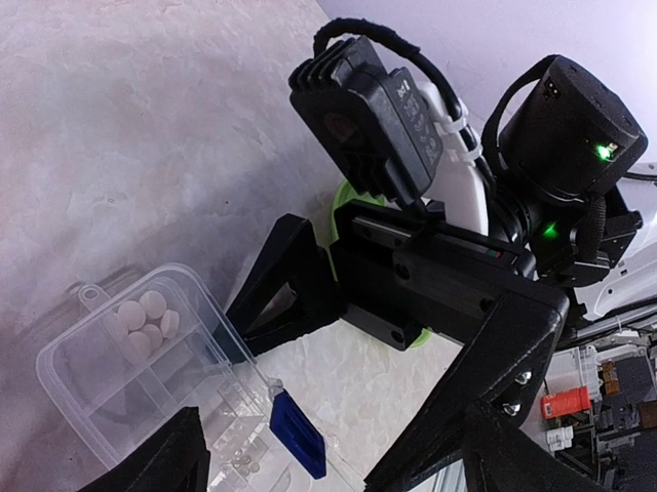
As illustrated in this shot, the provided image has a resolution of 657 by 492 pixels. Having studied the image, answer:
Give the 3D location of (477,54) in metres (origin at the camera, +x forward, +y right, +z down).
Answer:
(0.478, 0.231, -0.299)

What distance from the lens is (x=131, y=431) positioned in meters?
0.117

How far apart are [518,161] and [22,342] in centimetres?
23.4

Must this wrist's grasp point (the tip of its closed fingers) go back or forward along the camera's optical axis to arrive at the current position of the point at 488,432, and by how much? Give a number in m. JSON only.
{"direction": "back", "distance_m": 0.017}

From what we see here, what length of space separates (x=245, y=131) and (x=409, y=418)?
0.249 meters

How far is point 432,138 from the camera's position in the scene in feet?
0.364

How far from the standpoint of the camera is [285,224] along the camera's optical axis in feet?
0.576

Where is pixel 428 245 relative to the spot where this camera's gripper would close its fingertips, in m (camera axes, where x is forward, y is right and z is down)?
(0.043, 0.037, -0.051)

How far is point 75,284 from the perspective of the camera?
0.396ft

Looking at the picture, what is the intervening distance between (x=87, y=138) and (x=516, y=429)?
201 millimetres

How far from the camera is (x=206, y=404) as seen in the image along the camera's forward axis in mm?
148

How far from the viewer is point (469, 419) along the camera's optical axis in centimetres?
8.9

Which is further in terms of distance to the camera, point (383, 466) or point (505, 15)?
point (505, 15)

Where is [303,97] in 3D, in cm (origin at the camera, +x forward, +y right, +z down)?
(10.4, -0.8, -4.5)

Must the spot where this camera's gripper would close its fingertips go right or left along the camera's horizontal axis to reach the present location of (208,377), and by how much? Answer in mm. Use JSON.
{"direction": "left", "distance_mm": 57}

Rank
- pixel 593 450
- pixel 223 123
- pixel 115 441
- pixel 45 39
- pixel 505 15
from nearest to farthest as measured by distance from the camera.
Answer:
1. pixel 115 441
2. pixel 45 39
3. pixel 223 123
4. pixel 505 15
5. pixel 593 450

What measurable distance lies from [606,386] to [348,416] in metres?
4.193

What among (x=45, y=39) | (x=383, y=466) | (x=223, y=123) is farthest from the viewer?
(x=223, y=123)

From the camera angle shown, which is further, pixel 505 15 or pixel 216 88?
pixel 505 15

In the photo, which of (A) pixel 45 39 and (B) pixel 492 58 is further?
(B) pixel 492 58

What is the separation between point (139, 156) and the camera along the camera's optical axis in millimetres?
164

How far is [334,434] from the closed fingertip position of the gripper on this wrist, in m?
0.122

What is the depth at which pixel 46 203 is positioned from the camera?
119 mm

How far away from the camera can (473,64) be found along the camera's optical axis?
48.8 centimetres

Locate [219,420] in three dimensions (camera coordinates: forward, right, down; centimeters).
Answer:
(14.9, -5.1, 8.0)

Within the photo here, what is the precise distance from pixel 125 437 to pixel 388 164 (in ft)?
0.460
